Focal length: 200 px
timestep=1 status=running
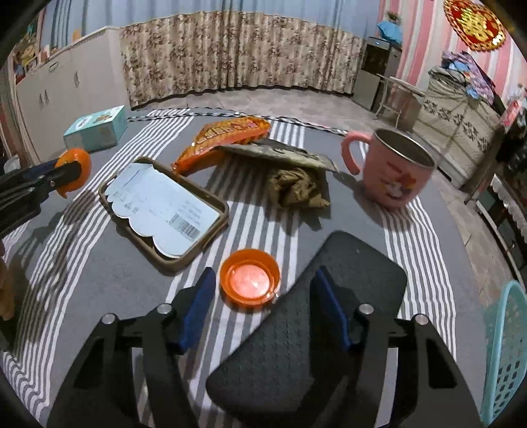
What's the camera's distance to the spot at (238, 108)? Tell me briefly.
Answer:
About 154.5 centimetres from the camera.
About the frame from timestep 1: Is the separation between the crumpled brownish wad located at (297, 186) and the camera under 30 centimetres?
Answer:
Yes
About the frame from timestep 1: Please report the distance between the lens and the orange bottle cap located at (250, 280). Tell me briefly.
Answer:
13.2 centimetres.
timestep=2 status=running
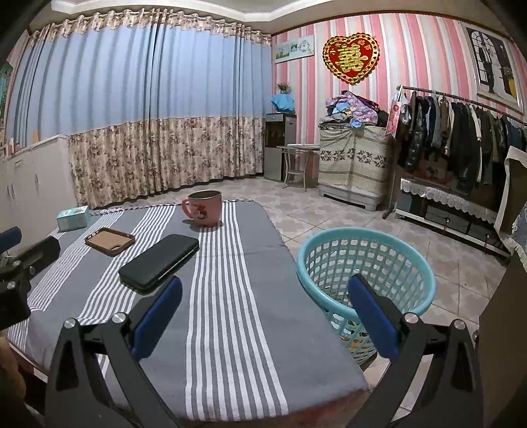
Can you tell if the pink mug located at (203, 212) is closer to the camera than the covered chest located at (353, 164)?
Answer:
Yes
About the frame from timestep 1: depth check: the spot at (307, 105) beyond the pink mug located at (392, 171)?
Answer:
Yes
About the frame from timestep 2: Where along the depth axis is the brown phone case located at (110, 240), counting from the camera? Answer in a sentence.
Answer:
It's 36.1 centimetres away.
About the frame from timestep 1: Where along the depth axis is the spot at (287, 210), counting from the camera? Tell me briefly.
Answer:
Approximately 18.3 centimetres.
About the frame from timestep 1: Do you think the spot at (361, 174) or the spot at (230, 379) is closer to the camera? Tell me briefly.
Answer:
Closer: the spot at (230, 379)
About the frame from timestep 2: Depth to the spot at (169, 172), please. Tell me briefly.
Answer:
Maybe 235.5 centimetres.
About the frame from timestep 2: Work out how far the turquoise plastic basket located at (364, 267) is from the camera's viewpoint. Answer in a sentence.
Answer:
It's roughly 40.9 centimetres from the lens.
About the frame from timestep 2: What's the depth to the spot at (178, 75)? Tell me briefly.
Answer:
Estimated at 193.0 centimetres.
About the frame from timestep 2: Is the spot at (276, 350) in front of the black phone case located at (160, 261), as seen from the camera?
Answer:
Yes
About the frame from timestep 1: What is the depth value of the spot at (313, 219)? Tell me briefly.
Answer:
About 17.9 centimetres.
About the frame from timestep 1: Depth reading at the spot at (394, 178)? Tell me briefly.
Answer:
16.2 centimetres from the camera.
